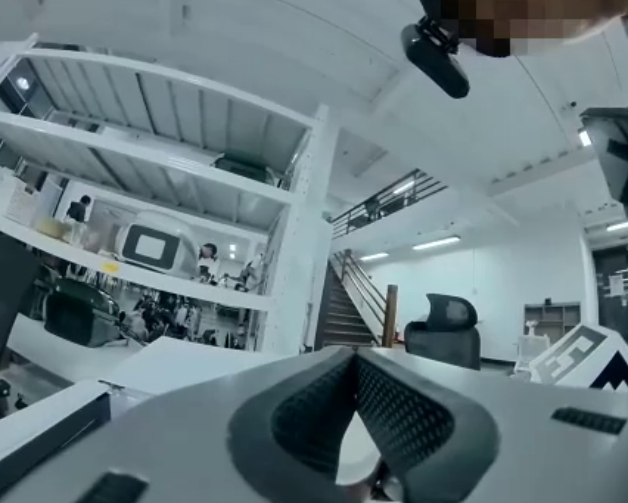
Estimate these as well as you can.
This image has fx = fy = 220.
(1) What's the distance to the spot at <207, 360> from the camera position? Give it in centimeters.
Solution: 38.0 centimeters
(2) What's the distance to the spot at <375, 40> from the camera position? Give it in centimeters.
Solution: 121.9 centimeters
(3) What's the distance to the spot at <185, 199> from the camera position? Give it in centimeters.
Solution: 116.4 centimeters
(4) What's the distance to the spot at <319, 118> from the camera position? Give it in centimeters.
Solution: 99.6 centimeters
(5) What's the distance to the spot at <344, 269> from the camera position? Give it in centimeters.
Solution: 518.6 centimeters
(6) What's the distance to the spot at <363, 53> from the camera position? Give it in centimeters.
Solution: 135.2 centimeters
